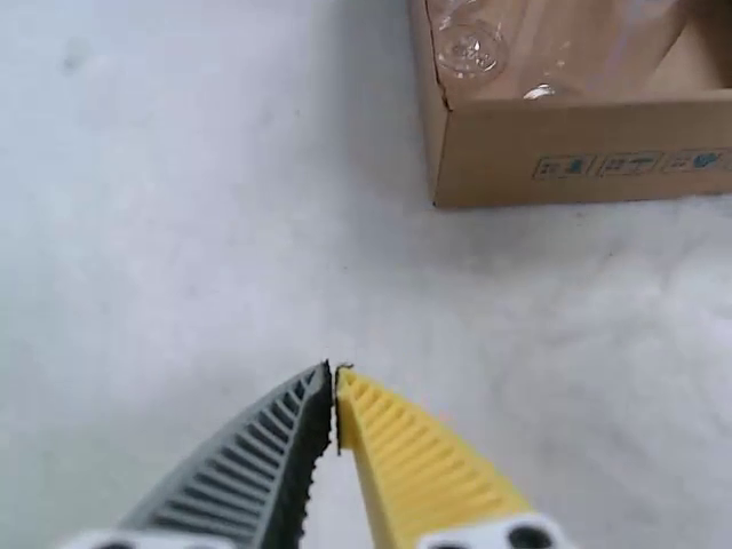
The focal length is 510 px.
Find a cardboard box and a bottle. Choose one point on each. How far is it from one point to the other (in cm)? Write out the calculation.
Cardboard box: pixel (501, 149), depth: about 16.8 cm
Bottle: pixel (598, 48), depth: about 23.3 cm
Offset in the image plane: about 8.6 cm
Depth offset = 23.3 - 16.8 = 6.5 cm
Straight-line distance = sqrt(offset in the image plane^2 + depth offset^2) = sqrt(8.6^2 + 6.5^2) = 10.8 cm
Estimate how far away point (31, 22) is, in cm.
25.7
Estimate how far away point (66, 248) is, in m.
0.199
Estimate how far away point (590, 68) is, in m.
0.228
